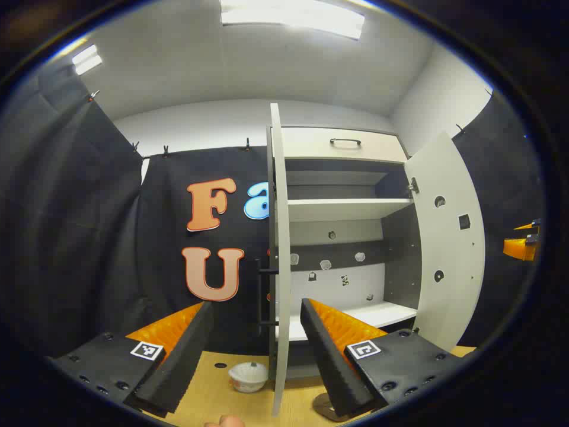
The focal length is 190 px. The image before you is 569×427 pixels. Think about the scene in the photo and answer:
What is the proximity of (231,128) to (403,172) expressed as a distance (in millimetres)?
1945

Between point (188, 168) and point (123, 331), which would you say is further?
point (188, 168)

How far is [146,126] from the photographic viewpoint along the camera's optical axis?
1850 millimetres

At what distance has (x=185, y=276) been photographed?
81.5 centimetres

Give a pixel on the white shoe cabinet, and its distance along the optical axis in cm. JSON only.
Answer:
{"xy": [345, 207], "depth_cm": 64.9}

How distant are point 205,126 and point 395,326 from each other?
8.554 feet

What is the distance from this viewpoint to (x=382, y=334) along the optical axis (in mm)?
82

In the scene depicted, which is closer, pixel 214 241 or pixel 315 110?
pixel 214 241

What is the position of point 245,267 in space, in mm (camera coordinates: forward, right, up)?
(856, -182, -292)

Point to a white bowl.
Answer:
(249, 377)

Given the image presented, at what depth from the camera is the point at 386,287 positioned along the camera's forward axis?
2.332ft

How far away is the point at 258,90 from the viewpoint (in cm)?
203.4

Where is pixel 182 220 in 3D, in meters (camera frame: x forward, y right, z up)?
(0.900, -0.536, -0.044)

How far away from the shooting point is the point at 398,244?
67.5 cm

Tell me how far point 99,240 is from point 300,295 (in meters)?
0.922

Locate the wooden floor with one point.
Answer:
(210, 392)

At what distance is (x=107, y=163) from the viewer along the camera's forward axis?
24.11 inches

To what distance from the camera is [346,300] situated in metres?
0.729

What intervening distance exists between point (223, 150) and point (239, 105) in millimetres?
1424

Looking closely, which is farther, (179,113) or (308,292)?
(179,113)
